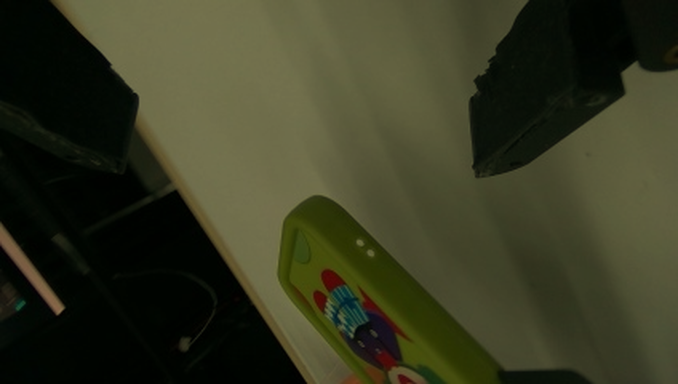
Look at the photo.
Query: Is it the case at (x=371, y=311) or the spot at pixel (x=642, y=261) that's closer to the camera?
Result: case at (x=371, y=311)
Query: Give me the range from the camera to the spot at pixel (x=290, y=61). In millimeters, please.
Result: 199
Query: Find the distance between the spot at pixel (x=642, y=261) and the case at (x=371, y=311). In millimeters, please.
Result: 109
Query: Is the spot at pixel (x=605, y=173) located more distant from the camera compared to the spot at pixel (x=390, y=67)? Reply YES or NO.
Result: NO
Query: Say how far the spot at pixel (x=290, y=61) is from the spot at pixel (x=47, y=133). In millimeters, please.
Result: 148
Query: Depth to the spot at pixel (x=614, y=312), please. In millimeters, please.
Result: 148
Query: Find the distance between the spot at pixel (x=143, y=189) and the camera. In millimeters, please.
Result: 1574
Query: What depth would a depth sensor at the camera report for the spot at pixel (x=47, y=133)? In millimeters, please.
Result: 68
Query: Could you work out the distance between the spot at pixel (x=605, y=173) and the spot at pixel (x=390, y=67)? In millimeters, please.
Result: 95
